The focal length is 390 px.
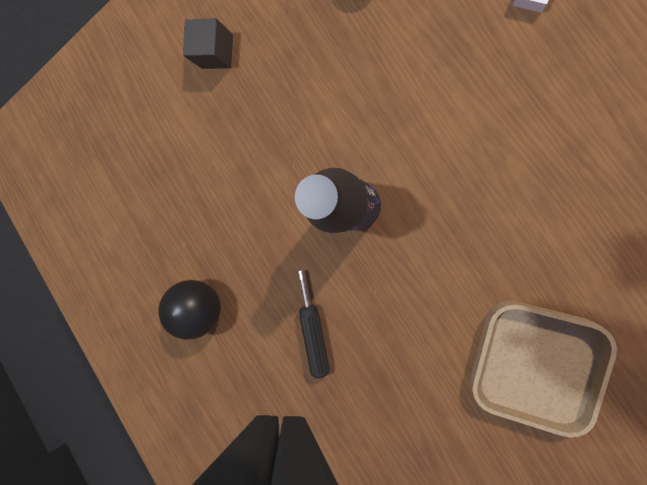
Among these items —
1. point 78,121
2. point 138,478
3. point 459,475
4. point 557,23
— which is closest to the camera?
point 557,23

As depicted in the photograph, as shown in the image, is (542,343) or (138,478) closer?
(542,343)

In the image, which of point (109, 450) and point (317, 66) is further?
point (109, 450)

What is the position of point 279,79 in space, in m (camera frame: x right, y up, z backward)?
(-0.050, 0.183, -0.435)

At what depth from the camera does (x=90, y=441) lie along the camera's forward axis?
132.9 centimetres

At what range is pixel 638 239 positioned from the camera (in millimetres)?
356

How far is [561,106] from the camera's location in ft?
1.200

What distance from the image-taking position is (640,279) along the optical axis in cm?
35.8

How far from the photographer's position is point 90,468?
133.6 centimetres

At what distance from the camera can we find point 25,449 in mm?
1326

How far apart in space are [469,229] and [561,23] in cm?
21.0

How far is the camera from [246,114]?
1.466 feet

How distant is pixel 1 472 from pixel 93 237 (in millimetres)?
1256

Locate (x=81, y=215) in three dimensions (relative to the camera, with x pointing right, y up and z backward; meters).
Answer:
(-0.318, 0.036, -0.514)

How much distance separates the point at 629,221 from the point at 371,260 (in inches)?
9.59

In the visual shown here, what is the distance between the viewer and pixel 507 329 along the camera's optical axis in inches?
15.22

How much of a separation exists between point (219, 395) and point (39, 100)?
45.6cm
